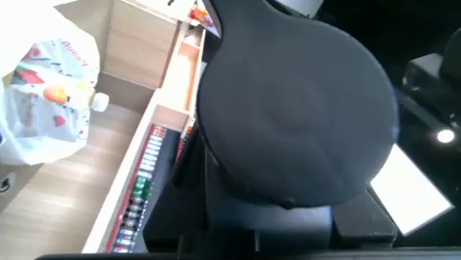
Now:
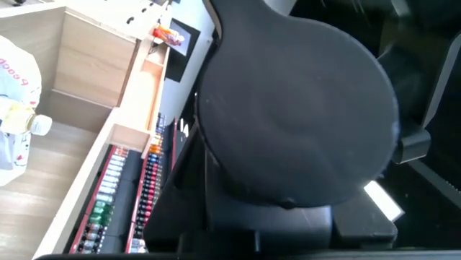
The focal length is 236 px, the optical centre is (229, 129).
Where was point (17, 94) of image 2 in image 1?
[79, 74]
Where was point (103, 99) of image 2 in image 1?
[147, 80]
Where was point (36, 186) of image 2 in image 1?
[93, 159]
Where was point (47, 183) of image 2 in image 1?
[102, 156]
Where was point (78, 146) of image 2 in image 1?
[126, 125]
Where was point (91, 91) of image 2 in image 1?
[136, 73]
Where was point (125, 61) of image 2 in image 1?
[167, 43]
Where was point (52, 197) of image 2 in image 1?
[105, 169]
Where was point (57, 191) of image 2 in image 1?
[110, 164]
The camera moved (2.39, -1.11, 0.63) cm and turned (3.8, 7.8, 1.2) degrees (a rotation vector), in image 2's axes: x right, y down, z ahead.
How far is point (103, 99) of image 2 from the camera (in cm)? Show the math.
In image 1: (147, 80)
Lens distortion: small
Corrected for the turn = (147, 80) rotated by (-3.8, -7.8, -1.2) degrees = (109, 96)
Parallax in x = 109 - 103 = 6 px, too small to triangulate
Depth ≈ 97.9 cm
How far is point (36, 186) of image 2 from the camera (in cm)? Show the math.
In image 1: (93, 159)
Lens distortion: small
Corrected for the turn = (93, 159) rotated by (-3.8, -7.8, -1.2) degrees = (45, 182)
Parallax in x = 45 - 36 = 9 px, too small to triangulate
Depth ≈ 70.4 cm
